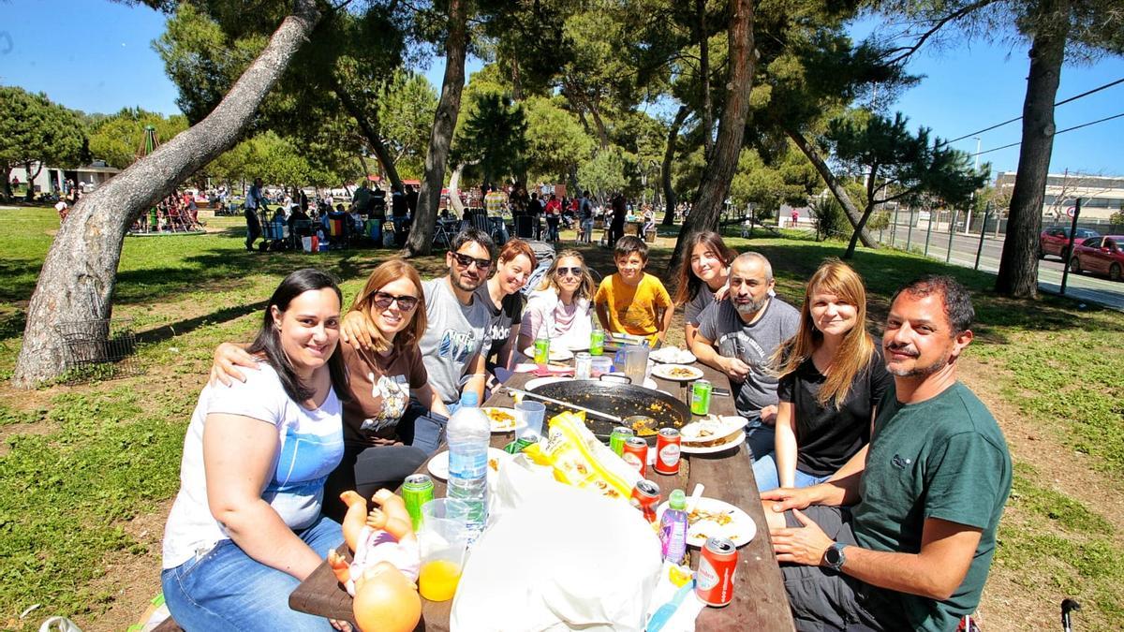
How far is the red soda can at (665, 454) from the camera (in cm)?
204.9
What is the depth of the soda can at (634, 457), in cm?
199.3
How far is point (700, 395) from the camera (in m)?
2.623
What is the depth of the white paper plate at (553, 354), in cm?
368.2
